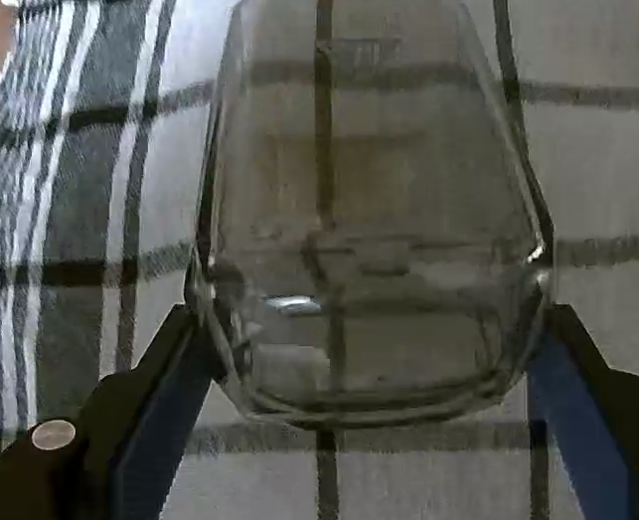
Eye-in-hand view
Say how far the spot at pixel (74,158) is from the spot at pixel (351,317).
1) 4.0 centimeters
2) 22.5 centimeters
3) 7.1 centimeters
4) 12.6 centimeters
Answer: 4
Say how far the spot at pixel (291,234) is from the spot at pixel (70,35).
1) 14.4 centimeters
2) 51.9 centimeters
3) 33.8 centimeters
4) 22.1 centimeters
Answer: 1
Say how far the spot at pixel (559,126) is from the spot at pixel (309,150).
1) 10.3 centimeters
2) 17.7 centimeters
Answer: 1
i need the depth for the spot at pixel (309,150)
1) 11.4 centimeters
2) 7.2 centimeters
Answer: 1
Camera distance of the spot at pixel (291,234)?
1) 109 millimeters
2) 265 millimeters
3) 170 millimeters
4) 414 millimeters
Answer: 1
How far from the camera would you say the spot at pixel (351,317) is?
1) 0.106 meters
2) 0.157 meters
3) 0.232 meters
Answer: 1
